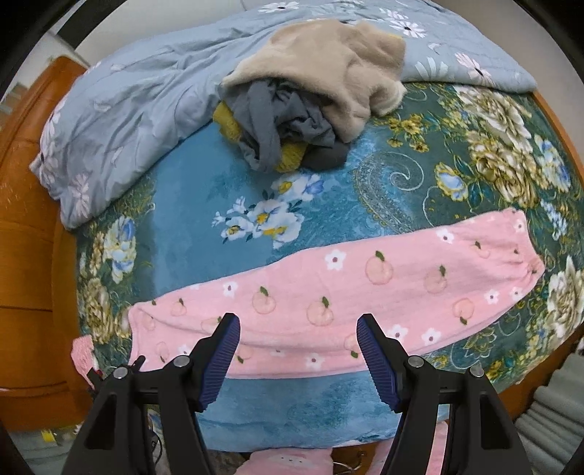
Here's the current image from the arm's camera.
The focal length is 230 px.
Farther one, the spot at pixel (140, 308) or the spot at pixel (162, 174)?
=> The spot at pixel (162, 174)
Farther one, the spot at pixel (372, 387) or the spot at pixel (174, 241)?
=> The spot at pixel (174, 241)
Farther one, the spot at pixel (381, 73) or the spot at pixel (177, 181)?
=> The spot at pixel (177, 181)
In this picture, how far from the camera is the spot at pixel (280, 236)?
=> About 0.428 metres
